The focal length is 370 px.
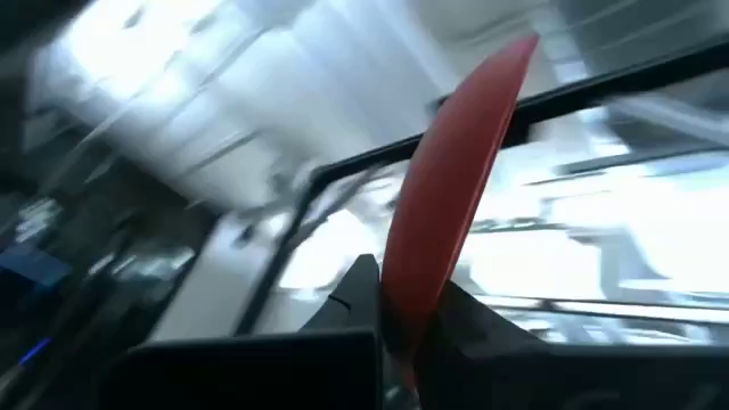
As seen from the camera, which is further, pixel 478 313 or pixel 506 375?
pixel 478 313

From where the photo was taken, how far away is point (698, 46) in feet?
1.604

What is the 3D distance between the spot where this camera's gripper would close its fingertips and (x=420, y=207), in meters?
0.038

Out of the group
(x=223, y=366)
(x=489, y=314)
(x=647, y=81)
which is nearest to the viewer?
(x=223, y=366)

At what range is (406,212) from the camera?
0.080 m

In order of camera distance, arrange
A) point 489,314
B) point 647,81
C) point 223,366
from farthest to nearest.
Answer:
point 647,81, point 489,314, point 223,366

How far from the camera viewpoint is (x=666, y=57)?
20.15 inches

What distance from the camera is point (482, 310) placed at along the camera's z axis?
0.070 m

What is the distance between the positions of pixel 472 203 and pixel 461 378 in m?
0.031

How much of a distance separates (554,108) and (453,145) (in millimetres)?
601

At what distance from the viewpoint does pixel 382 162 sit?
2.812ft

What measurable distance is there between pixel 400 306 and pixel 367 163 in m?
0.813

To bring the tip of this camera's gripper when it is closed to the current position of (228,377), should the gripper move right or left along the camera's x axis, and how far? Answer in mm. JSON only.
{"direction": "left", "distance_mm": 24}

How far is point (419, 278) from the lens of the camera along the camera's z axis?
77 millimetres

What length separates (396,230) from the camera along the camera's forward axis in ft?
0.269

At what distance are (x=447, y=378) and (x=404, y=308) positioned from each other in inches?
0.70

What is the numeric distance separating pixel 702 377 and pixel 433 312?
0.042 m

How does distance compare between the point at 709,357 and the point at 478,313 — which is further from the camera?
the point at 478,313

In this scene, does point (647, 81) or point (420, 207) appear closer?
point (420, 207)

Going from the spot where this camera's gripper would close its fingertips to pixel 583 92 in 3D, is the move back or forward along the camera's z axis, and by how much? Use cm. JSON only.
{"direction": "forward", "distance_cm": 46.4}

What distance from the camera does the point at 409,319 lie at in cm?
7.9

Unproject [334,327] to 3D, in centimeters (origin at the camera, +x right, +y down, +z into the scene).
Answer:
(-0.6, 2.0, 6.4)

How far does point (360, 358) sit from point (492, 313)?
1.66 inches

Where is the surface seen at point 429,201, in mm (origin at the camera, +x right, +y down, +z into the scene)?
(13, -2, 75)

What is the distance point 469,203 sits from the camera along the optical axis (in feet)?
0.233

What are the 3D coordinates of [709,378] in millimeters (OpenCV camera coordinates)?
(34, 17, 37)

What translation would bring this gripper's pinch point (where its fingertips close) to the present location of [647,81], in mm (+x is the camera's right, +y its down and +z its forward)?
(395, -203, 417)
